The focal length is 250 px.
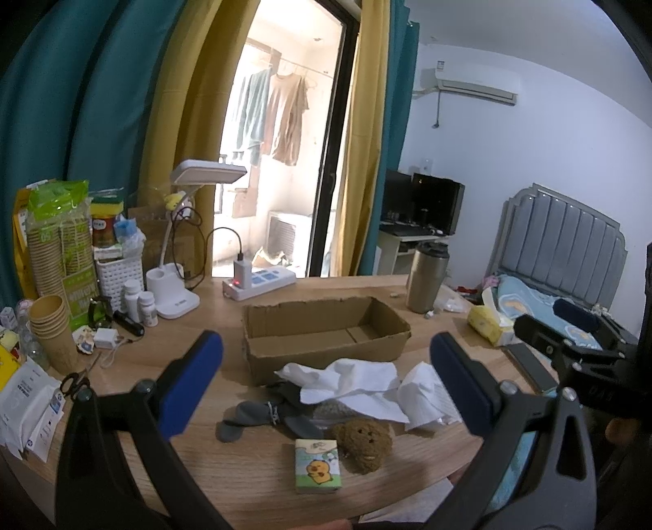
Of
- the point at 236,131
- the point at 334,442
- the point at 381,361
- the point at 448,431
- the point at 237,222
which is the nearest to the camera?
the point at 334,442

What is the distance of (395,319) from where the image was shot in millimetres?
439

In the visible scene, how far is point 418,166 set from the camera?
2.12 metres

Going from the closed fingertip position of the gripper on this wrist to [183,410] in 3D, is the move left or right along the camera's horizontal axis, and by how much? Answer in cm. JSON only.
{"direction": "left", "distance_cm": 5.2}

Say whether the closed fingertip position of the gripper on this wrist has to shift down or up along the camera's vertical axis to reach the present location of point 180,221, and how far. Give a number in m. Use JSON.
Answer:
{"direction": "up", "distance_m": 0.126}

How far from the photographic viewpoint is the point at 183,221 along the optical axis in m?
0.49

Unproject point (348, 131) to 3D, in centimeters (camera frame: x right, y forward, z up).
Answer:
(11.9, 109.7, 64.5)

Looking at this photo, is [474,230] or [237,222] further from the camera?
[237,222]

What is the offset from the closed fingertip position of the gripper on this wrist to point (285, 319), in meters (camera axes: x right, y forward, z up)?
(-0.069, 0.302, -0.064)

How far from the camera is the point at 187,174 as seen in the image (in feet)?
0.94

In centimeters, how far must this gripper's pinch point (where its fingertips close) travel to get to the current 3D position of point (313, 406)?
20.4

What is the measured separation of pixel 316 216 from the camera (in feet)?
4.87

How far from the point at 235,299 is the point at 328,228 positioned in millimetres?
1067

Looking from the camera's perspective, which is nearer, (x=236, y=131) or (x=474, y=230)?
(x=236, y=131)

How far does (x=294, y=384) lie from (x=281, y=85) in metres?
2.05

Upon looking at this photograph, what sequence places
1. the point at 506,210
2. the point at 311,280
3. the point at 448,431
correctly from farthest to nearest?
the point at 506,210, the point at 311,280, the point at 448,431

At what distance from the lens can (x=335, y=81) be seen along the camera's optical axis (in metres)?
1.17

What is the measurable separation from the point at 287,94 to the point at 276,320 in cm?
183.5

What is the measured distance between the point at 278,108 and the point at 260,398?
1.96m

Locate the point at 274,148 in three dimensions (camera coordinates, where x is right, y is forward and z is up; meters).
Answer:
(-0.375, 1.732, 0.876)

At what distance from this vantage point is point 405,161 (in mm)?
2198

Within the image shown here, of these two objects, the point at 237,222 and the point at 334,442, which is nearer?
the point at 334,442

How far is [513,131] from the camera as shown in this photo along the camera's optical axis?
5.066 ft

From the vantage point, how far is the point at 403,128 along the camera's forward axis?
1.64 meters

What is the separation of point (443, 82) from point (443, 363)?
2.64 m

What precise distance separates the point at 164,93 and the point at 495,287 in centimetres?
215.3

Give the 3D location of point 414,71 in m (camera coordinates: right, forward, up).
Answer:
(0.708, 1.439, 1.510)
